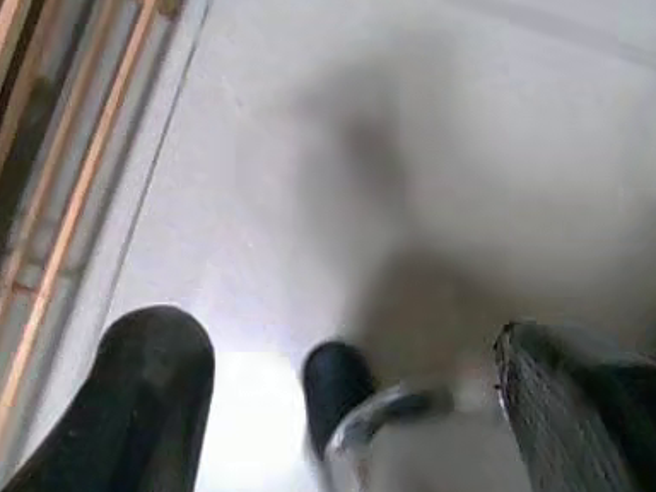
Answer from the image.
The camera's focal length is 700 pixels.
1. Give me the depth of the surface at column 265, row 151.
64.3 cm
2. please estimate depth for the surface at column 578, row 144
65.2 cm
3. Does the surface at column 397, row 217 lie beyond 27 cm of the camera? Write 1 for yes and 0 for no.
1
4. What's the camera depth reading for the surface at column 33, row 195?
60.2 cm
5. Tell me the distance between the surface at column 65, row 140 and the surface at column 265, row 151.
17.6 cm
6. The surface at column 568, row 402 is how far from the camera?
8.2 cm
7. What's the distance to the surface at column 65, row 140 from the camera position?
60.1 cm
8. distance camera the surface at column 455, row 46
65.1 cm
